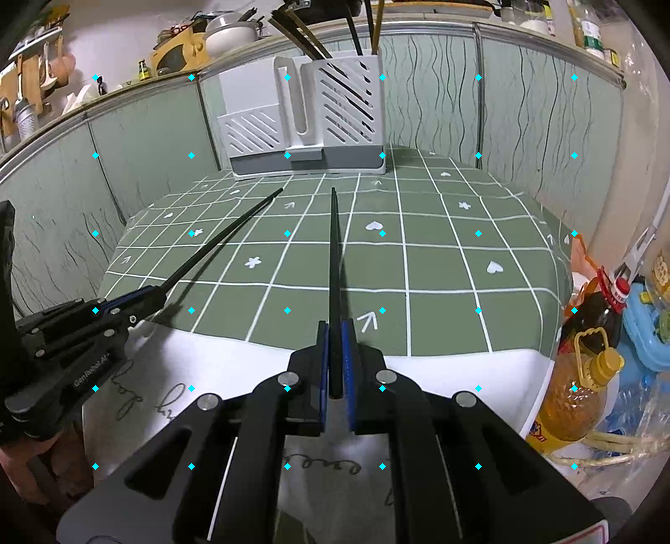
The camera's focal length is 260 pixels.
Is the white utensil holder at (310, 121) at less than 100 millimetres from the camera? No.
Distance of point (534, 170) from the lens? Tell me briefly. Along the camera's viewing axis, point (534, 170) is 463 millimetres out.
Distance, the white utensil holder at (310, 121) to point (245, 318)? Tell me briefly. A string stretched from the white utensil holder at (310, 121) to point (245, 318) would measure 268 millimetres.
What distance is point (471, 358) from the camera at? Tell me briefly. Point (471, 358) lies at roughly 121 millimetres from the camera.
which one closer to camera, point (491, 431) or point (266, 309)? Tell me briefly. Of point (491, 431) and point (266, 309), the camera is closer to point (491, 431).
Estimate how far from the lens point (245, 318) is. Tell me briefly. The depth of point (245, 318) is 164 millimetres.
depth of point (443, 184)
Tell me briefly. The distance between the lens and point (443, 184) is 291 millimetres.
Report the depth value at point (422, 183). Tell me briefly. In camera coordinates, point (422, 183) has a depth of 296 millimetres.
